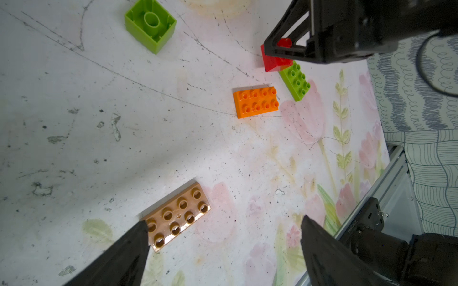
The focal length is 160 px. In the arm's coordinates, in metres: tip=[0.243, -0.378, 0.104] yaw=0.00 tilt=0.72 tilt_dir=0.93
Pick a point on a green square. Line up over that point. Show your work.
Green square: at (291, 74)
Spot straight below the gripper: (190, 197)
Gap right in the image ≈ 0.146 m
Gap up in the image ≈ 0.151 m
Image right, in the arm's axes = (cos(yaw), sin(yaw)) = (cos(0.00), sin(0.00)) = (1.000, 0.000)
Image up, in the arm's axes = (-sin(yaw), cos(yaw)) = (0.000, 1.000)
Move = gap right · image right + gap up · image up = 0.146 · (1.000, 0.000) + 0.151 · (0.000, 1.000) = (0.146, 0.151) m
New position = tip + move = (0.243, -0.378) + (0.146, 0.151) = (0.389, -0.227) m
Length of the move = √(0.146² + 0.151²) = 0.210 m
Lined up already (within 0.02 m)? 0.210 ≥ 0.02, so no
